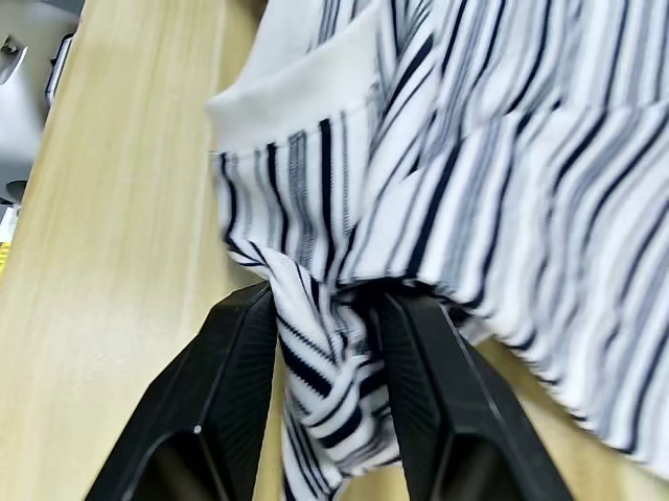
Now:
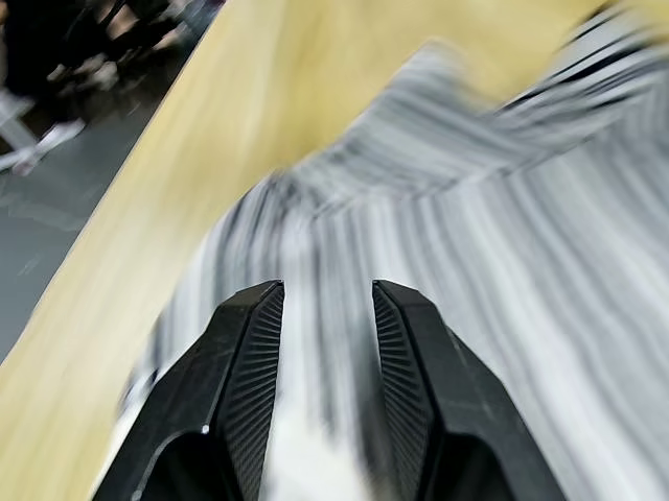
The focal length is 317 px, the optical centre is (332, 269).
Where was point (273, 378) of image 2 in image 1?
on the gripper
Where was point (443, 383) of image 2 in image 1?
on the gripper
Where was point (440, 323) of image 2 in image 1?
on the gripper
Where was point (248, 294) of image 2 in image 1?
on the gripper
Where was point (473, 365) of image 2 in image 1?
on the gripper
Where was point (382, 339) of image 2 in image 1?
on the gripper
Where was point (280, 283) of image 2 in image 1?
on the gripper
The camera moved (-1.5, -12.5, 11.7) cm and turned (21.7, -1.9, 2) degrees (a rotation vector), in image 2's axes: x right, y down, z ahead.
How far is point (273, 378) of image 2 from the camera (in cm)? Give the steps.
Match in image 1: it moves with the camera, so can't triangulate
Depth by eye ≈ 8.7 cm
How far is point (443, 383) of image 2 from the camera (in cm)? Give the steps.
Match in image 1: it moves with the camera, so can't triangulate
Depth by eye ≈ 5.6 cm
